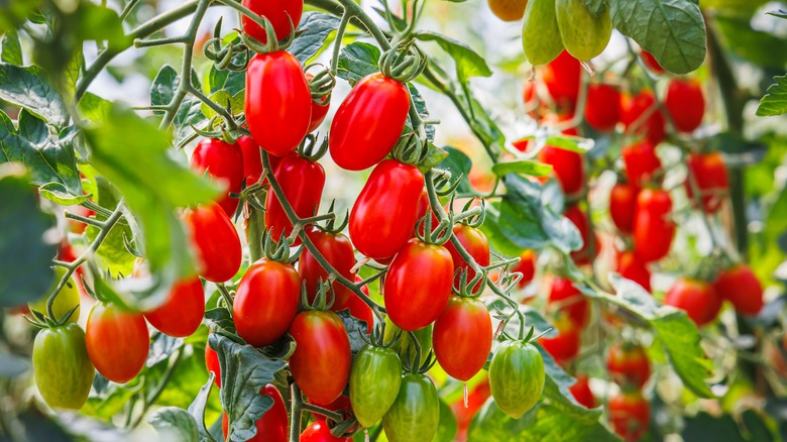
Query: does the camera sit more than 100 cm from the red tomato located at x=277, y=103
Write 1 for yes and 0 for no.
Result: 0
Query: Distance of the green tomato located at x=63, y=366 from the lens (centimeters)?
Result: 49.5 cm.
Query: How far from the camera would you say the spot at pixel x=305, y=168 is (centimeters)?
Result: 52.1 cm.
